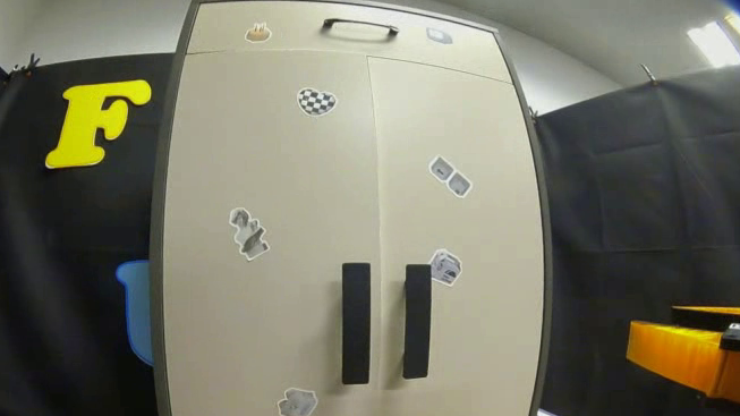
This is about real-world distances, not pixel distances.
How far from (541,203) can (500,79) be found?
0.767ft

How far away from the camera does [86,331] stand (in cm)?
64.4

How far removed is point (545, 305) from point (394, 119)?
1.128ft

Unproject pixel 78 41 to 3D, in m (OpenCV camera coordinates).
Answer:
(-0.938, -0.760, 0.847)

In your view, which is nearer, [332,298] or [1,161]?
[332,298]

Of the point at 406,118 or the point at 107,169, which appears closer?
the point at 406,118

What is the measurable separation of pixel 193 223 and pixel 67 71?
101.9cm

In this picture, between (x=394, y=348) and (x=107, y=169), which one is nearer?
(x=394, y=348)

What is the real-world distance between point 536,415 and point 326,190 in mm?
462

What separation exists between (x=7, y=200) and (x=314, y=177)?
2.946ft

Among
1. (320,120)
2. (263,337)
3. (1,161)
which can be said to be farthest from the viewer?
(1,161)

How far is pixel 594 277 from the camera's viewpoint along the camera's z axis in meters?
0.99

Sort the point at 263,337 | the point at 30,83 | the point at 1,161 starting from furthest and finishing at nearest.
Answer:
the point at 30,83 → the point at 1,161 → the point at 263,337

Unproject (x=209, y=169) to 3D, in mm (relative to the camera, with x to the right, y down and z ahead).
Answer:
(-178, -55, 381)

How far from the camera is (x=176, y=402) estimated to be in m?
0.30

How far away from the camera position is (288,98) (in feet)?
1.41

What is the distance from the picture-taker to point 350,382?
33.0cm

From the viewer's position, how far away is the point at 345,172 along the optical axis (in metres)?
0.41

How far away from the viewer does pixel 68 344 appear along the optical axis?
0.61 metres

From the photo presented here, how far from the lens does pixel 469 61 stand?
546 millimetres

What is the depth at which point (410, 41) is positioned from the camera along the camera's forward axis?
0.54m

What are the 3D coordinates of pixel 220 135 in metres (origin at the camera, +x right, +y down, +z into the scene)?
(-0.169, -0.103, 0.396)

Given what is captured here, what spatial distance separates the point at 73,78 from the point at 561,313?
5.846 feet
